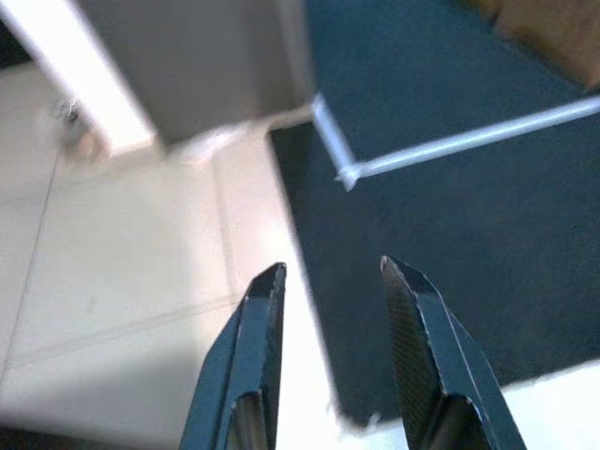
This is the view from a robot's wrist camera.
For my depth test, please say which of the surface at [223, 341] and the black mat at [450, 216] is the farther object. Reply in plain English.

I think the black mat at [450, 216].

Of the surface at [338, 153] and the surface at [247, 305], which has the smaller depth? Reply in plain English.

the surface at [247, 305]

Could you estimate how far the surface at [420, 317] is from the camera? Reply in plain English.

7.8 cm.

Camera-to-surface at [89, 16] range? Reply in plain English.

Somewhere near 87.0 cm.

